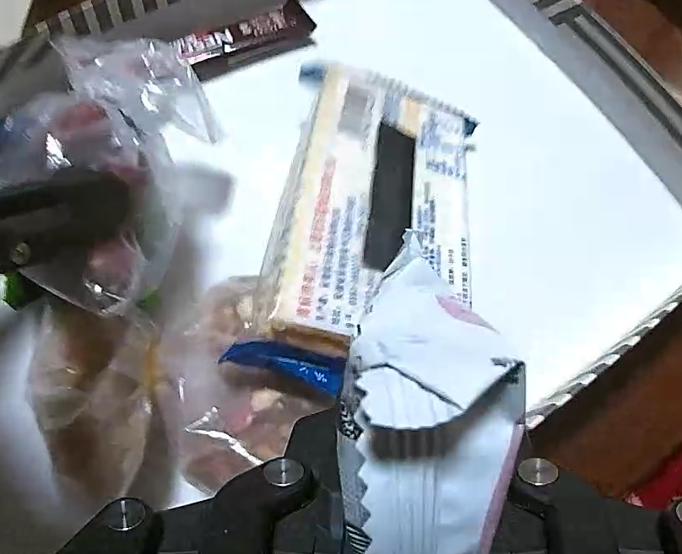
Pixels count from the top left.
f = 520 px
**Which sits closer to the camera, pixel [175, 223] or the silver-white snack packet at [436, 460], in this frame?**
silver-white snack packet at [436, 460]

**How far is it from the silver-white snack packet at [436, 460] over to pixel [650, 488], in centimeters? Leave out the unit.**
16.0

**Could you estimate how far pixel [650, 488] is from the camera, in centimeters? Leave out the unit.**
17.1

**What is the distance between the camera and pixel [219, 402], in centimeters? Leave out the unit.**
12.1

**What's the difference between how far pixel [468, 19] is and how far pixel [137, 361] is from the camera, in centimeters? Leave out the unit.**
9.7

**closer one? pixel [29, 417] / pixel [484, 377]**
pixel [484, 377]

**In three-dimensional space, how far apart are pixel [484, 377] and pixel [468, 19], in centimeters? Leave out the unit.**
21.7

